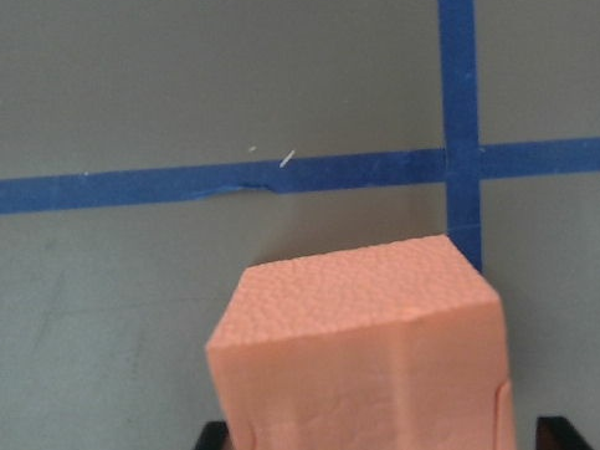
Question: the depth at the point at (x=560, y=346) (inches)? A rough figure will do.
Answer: 7 inches or so.

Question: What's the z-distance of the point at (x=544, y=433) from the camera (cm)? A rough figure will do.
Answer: I'd estimate 13 centimeters.

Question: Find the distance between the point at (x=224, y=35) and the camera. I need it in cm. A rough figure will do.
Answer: I'd say 16 centimeters.

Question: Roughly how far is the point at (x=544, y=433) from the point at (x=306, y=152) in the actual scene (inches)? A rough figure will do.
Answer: ~4 inches

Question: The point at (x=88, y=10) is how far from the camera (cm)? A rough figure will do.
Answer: Somewhere near 16 centimeters.

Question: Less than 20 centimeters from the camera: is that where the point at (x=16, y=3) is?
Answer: Yes.

